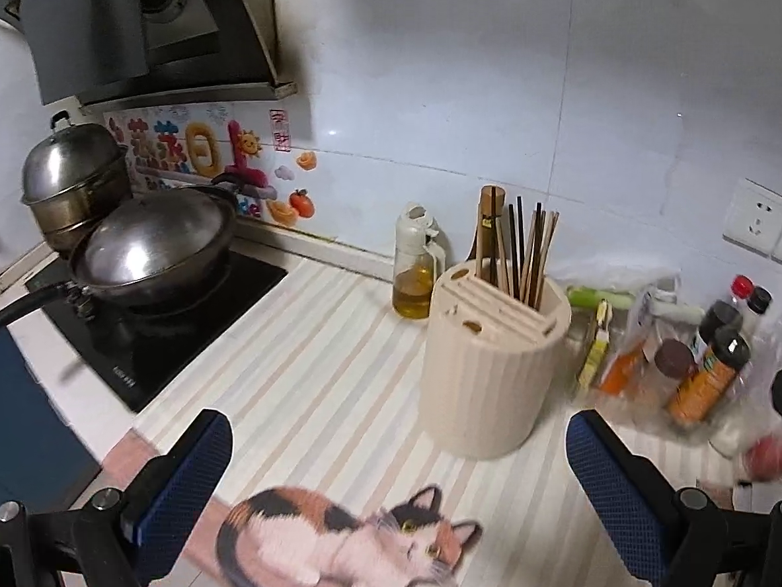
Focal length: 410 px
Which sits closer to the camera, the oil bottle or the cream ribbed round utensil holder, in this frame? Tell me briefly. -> The cream ribbed round utensil holder is nearer the lens.
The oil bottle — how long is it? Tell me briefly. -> I'd put the oil bottle at 19.0 centimetres.
